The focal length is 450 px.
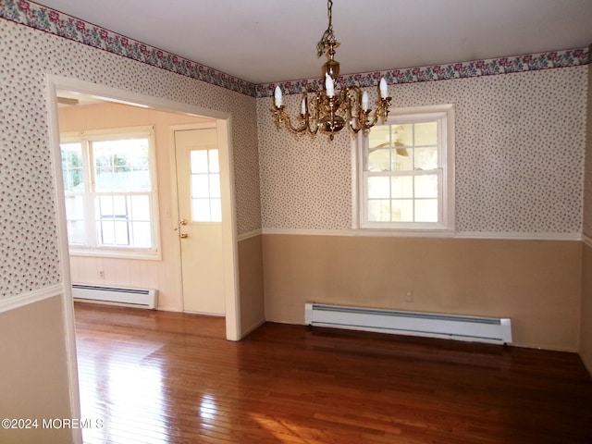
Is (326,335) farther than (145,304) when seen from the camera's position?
No

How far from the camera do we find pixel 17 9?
2.33 metres

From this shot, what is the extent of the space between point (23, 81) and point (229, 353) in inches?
108

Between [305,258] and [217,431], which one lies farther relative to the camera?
[305,258]

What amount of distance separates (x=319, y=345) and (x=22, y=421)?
2531 mm

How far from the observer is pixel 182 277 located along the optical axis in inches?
210

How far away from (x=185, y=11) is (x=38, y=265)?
1.68m

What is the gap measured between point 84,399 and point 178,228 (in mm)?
2320

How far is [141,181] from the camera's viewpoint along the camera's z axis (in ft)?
18.0

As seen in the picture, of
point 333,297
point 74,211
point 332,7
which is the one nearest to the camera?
point 332,7

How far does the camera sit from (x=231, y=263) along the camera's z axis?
4414mm

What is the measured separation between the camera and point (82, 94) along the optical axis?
9.06 feet

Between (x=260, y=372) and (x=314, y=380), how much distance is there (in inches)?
18.5

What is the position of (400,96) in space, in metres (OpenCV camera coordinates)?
(1.01, -1.20, 4.28)

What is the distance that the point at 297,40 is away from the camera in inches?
127

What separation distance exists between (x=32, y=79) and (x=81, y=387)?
238cm

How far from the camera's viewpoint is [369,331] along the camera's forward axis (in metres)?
4.55

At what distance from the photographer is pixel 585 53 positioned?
12.0ft

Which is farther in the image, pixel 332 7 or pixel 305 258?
pixel 305 258

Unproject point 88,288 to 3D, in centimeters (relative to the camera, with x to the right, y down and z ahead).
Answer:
(-272, 87, 585)

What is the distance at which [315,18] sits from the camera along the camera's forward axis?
2.76 m

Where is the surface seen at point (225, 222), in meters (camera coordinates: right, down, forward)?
(-0.70, 0.00, 4.41)

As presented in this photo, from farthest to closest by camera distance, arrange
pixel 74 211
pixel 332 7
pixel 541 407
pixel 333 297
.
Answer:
pixel 74 211 → pixel 333 297 → pixel 541 407 → pixel 332 7
